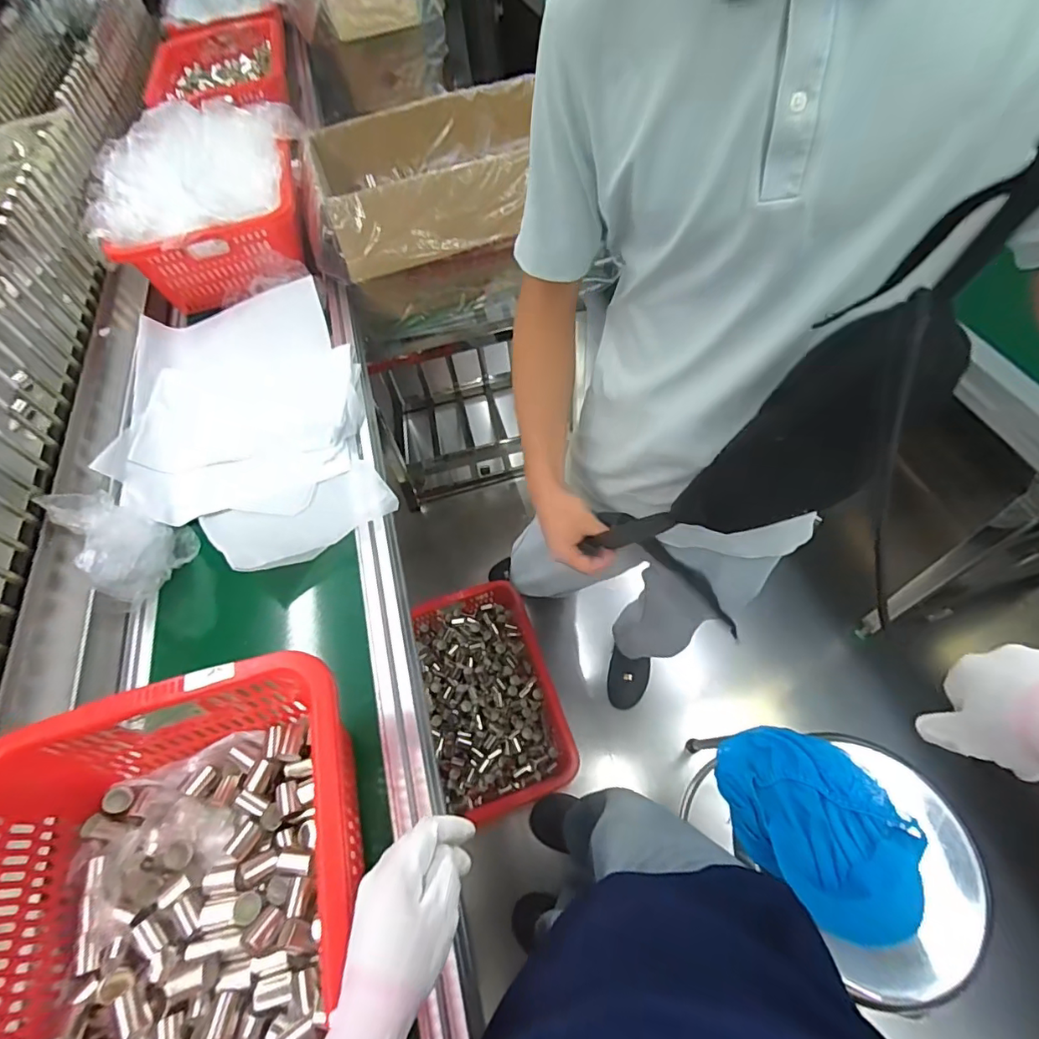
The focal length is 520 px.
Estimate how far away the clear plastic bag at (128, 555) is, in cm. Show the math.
Edges: (39, 499), (190, 562)
Real size ≈ 24.6 cm
Size in the image = √((190 − 39)² + (562 − 499)²) = 164 px
Distance from the camera = focal length × real size ÷ size in the image = 520 × 24.6 ÷ 164 = 78.0 cm
